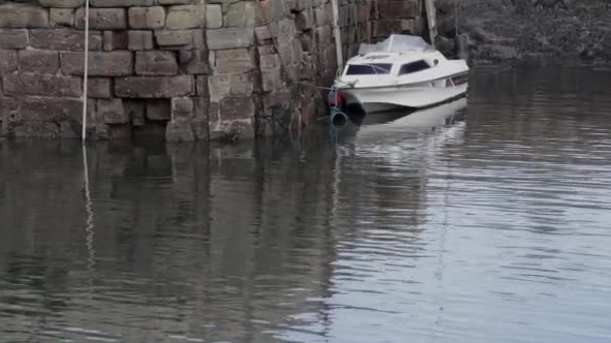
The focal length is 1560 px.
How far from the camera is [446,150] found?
81.7ft

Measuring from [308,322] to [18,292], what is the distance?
3089 millimetres

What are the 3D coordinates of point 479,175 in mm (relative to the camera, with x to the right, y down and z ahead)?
(2500, 52, 22395)

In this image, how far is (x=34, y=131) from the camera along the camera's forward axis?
2480 cm

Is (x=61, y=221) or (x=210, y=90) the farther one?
(x=210, y=90)

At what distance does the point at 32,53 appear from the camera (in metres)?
24.4

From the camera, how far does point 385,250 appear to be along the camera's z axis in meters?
17.5

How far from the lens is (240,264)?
16938 millimetres

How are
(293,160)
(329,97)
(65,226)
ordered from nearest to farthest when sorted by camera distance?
1. (65,226)
2. (293,160)
3. (329,97)

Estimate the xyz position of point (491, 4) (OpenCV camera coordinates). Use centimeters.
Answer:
(514, -461, 4294)

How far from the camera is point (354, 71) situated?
28.8 m

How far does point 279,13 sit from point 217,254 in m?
8.74

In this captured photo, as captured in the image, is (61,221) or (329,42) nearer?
(61,221)

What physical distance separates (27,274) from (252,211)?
14.0ft

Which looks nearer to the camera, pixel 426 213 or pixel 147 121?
pixel 426 213

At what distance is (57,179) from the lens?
865 inches

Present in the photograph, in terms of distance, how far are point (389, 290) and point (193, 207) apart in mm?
5154

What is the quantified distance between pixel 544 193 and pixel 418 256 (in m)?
4.36

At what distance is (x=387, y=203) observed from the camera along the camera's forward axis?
67.4 feet

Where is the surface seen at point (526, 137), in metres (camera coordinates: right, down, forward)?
(3.74, -0.57, 26.30)

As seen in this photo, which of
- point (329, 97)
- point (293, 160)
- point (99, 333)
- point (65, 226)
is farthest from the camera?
point (329, 97)

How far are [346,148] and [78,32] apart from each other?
15.4 ft

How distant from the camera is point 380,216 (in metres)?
19.6
